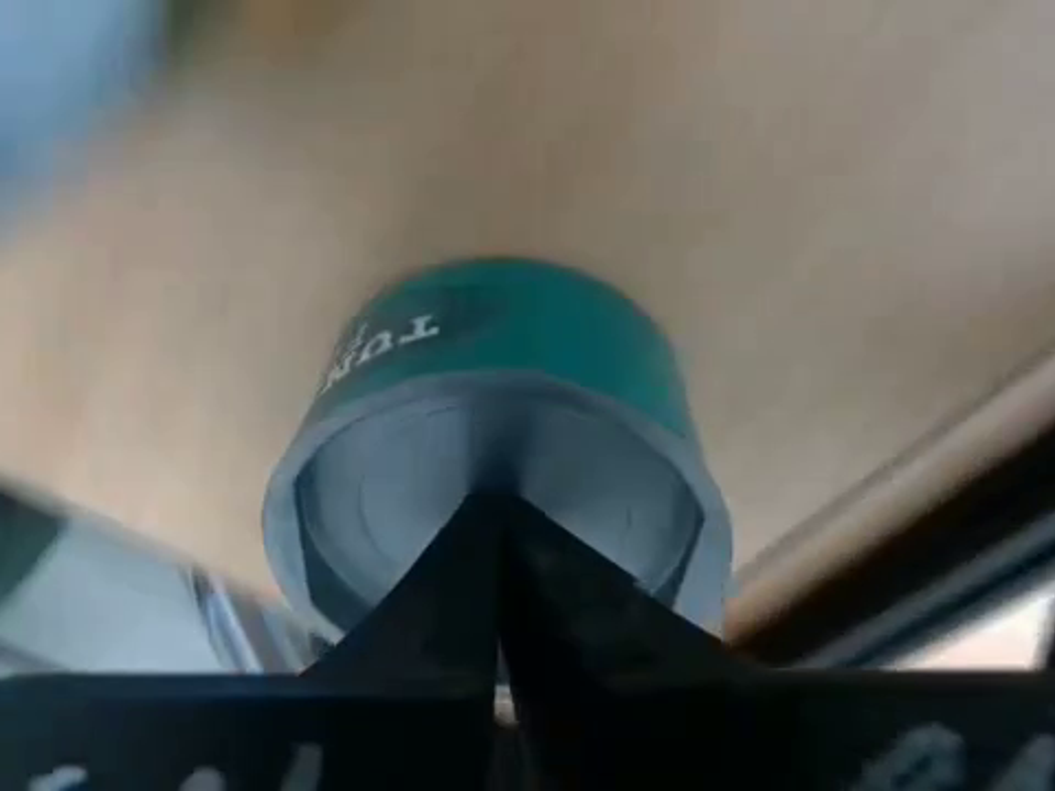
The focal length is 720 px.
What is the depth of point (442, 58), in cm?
8.5
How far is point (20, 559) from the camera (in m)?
0.22
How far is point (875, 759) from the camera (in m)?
0.04
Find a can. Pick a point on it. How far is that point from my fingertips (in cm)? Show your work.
Where the fingertips would meet: at (504, 521), depth ≈ 10.9 cm
Can: at (500, 385), depth ≈ 9.2 cm
Ahead = object depth - fingertip depth = 9.2 - 10.9 = -1.7 cm
Right of the fingertips ≈ -0.2 cm
Down from the fingertips ≈ -2.0 cm
Total distance = √(ahead² + right² + down²) = √((-1.7)² + (-0.2)² + (-2.0)²) = 2.6 cm
